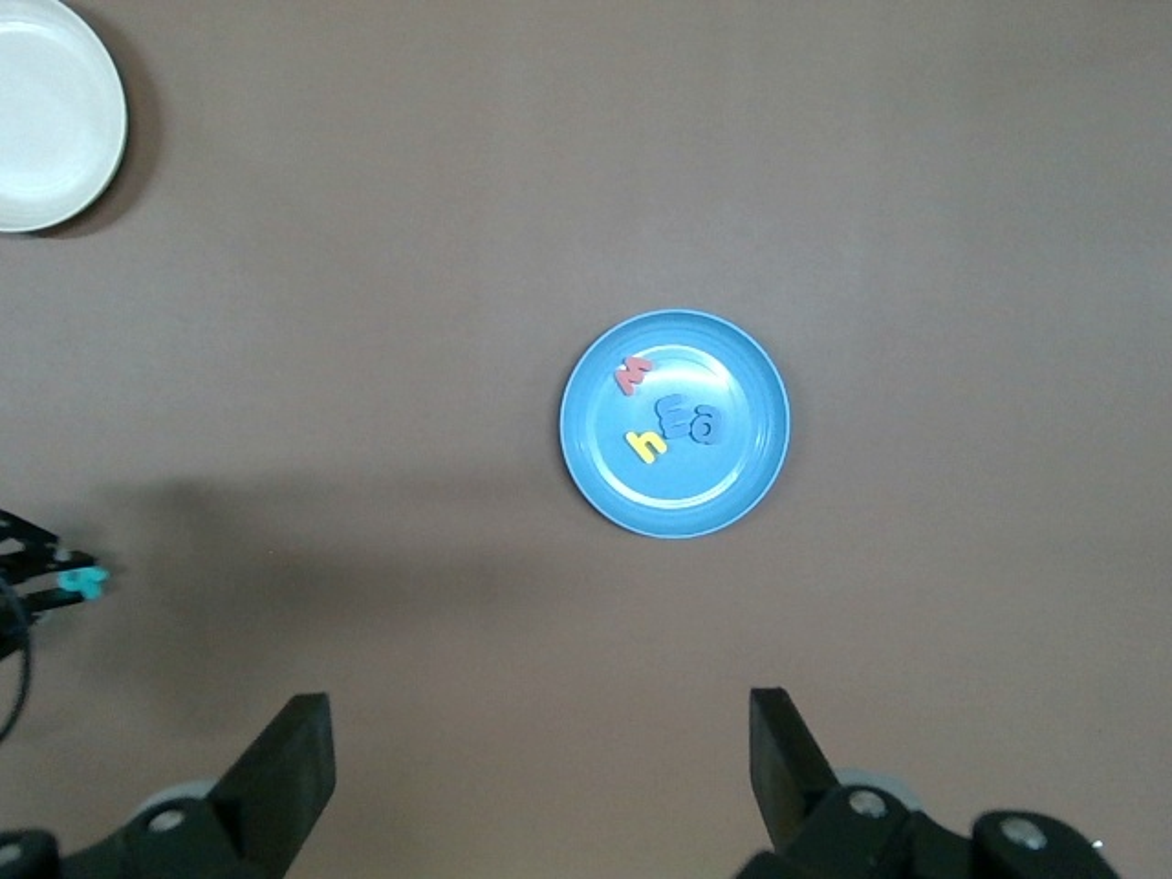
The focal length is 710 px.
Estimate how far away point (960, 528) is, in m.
0.64
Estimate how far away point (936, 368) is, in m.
0.63
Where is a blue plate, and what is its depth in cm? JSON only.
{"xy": [672, 403], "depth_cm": 62.7}
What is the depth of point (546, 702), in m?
0.65
